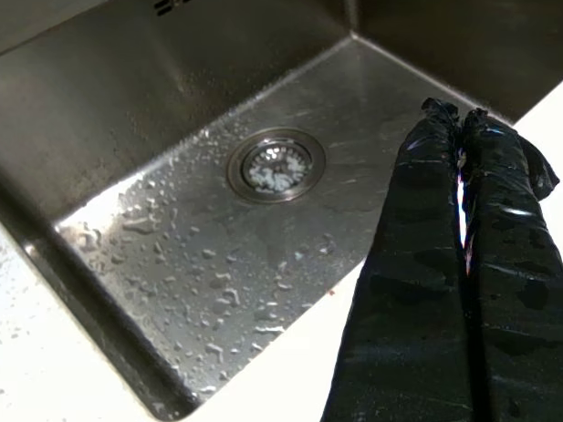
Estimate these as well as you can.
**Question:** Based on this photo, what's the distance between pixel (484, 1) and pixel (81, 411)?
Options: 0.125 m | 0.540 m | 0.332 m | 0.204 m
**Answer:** 0.540 m

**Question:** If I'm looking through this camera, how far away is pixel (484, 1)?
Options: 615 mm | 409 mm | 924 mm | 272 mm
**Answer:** 615 mm

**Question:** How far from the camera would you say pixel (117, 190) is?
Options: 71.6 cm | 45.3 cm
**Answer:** 71.6 cm

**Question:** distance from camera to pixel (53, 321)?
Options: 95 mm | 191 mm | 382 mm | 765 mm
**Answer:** 382 mm

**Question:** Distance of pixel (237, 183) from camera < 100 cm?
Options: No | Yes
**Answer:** Yes

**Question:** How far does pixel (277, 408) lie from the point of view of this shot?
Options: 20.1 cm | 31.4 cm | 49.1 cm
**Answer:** 31.4 cm

